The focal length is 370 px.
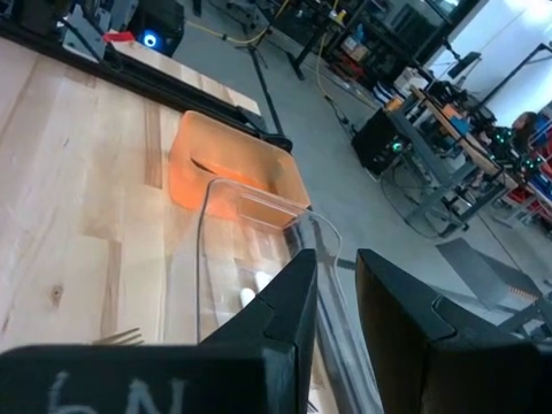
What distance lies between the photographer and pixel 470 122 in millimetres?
3355

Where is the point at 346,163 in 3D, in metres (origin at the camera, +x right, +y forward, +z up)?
(0.657, 3.403, 0.398)

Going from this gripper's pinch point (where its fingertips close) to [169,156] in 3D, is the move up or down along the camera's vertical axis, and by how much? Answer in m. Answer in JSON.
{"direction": "up", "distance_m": 0.087}

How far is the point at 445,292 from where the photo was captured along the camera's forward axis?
8.957ft

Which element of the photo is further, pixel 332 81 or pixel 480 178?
pixel 332 81

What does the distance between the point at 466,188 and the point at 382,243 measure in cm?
135.6

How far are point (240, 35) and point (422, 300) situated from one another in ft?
15.077

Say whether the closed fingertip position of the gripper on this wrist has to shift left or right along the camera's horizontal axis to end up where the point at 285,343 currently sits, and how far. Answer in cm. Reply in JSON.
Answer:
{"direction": "left", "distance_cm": 1.8}

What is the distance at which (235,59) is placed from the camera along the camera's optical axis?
361.4 centimetres

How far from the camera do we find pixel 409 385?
2.67 inches

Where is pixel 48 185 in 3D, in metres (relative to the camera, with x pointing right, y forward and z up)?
(-0.223, 0.387, 0.021)

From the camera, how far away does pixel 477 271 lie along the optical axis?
3.368 m

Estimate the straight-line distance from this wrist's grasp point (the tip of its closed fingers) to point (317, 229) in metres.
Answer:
0.457

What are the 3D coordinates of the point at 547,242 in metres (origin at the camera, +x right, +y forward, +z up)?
(4.410, 5.670, -0.569)

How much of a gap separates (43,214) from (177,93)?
0.343m

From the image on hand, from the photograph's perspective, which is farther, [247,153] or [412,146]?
[412,146]

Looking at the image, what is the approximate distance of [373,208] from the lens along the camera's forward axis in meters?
3.039

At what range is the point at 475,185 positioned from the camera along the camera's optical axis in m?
3.419

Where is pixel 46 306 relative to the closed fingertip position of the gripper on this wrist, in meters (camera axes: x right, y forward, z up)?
(-0.199, 0.200, -0.060)

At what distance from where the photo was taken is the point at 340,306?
489mm

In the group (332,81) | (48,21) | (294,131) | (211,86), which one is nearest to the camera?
(48,21)

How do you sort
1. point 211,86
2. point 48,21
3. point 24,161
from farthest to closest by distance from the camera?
point 211,86
point 48,21
point 24,161

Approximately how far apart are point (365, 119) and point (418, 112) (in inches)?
42.06

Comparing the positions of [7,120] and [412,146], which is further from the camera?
[412,146]

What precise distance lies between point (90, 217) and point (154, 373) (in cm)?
39.4

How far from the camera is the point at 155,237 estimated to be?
0.419 m

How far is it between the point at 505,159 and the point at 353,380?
329.2 centimetres
